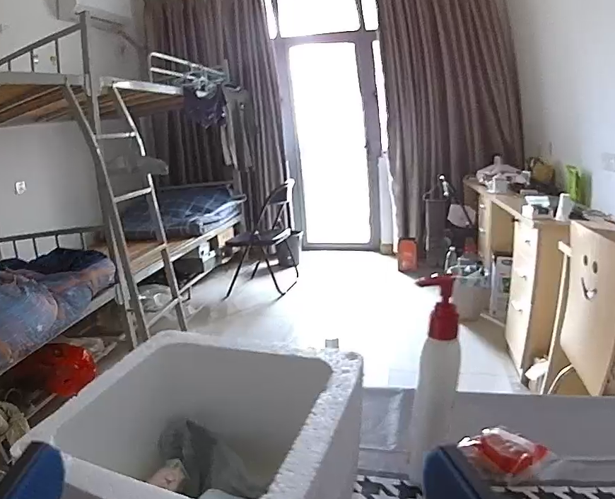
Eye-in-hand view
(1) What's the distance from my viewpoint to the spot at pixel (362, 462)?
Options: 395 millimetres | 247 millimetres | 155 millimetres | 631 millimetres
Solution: 395 millimetres
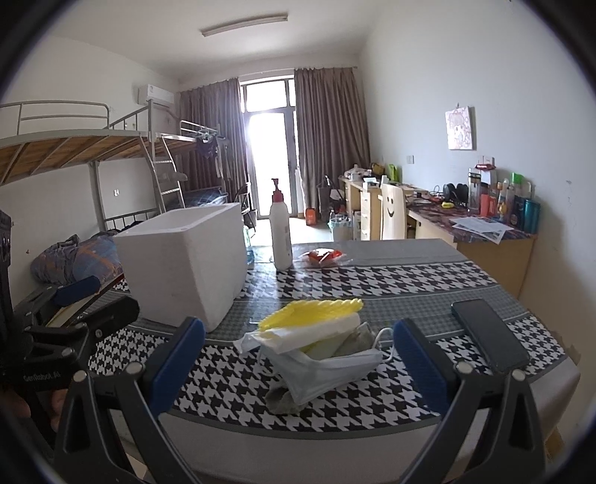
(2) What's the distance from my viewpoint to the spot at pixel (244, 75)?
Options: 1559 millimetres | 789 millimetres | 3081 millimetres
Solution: 3081 millimetres
